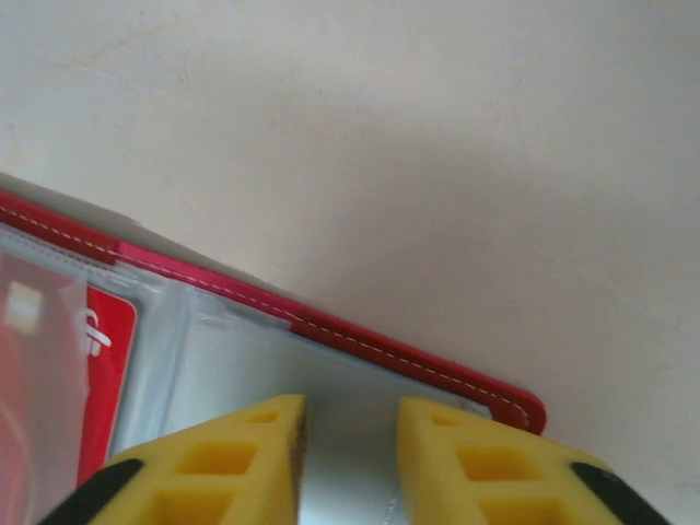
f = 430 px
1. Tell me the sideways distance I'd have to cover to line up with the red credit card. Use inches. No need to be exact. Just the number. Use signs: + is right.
-2
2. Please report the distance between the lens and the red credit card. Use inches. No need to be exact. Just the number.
4
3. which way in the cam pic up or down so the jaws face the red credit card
up
